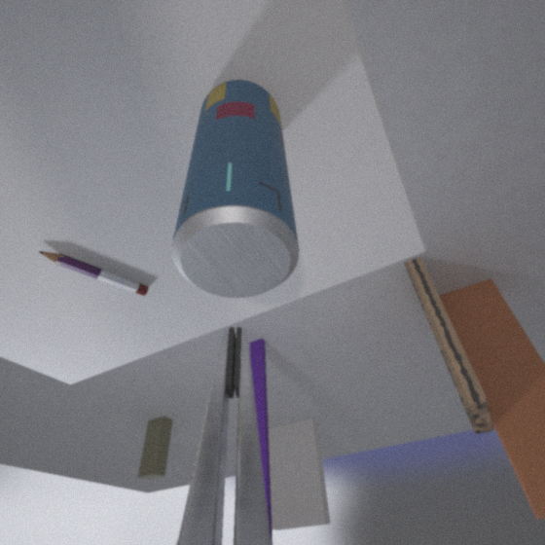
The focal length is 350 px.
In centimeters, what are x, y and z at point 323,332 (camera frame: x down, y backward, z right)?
(36.4, -210.7, 31.1)

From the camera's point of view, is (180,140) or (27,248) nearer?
(180,140)

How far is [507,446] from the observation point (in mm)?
1375

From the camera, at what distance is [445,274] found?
1758 millimetres

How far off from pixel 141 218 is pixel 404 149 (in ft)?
3.84

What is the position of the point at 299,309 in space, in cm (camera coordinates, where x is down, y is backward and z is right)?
(20.8, -192.3, 14.9)

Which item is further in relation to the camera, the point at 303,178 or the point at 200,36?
the point at 303,178

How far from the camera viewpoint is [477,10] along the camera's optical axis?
936 millimetres

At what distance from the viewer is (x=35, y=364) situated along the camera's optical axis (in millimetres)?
461

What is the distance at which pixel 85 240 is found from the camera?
0.30m

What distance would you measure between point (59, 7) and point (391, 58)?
3.499 ft

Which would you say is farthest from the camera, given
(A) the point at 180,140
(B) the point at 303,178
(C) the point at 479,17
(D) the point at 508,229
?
(D) the point at 508,229

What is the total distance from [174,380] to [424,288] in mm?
1817

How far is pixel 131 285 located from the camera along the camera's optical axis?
0.34m

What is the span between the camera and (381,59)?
101.4cm

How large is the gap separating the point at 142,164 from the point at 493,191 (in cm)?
151.7

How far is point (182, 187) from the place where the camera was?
0.884ft
